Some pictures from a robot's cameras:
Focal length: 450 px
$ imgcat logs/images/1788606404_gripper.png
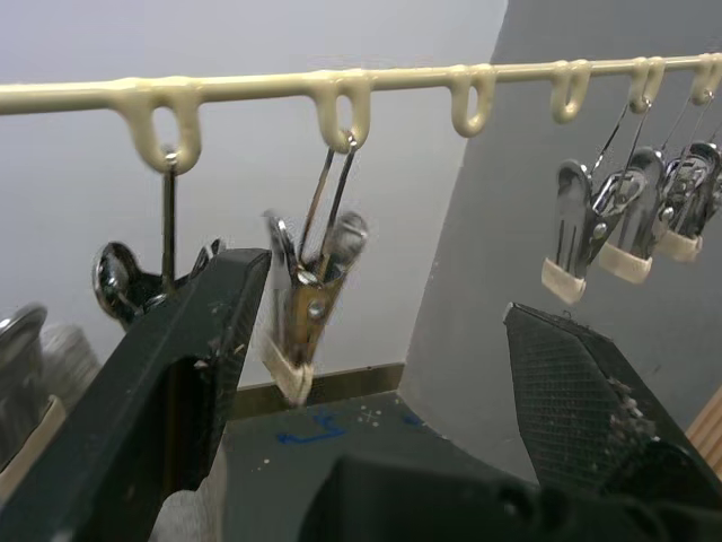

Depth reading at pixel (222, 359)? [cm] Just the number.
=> 6.6
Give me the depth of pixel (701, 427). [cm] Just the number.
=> 29.7
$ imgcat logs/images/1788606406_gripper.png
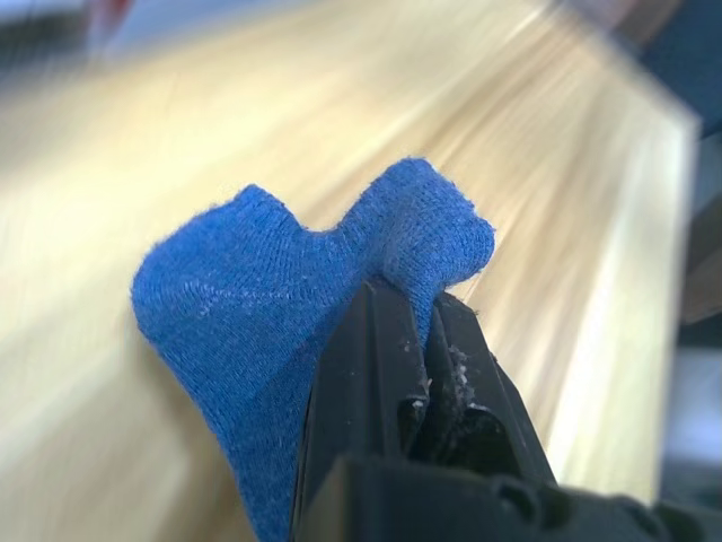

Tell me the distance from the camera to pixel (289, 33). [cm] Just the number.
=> 24.2
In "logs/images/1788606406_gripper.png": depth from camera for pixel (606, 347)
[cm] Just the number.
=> 18.1
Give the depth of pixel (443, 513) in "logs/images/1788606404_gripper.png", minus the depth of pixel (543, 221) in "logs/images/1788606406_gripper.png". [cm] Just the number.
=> -15.6
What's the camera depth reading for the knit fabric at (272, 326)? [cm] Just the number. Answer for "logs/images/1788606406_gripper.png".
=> 10.4
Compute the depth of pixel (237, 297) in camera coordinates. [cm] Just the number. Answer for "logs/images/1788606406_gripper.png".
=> 10.4
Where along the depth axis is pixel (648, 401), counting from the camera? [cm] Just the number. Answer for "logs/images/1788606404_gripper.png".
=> 6.8
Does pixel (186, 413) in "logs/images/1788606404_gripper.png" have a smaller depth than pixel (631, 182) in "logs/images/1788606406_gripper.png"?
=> yep
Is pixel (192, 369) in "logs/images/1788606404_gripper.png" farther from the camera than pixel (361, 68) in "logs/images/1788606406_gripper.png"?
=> nope
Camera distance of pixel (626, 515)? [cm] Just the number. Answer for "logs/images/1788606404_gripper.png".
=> 5.8
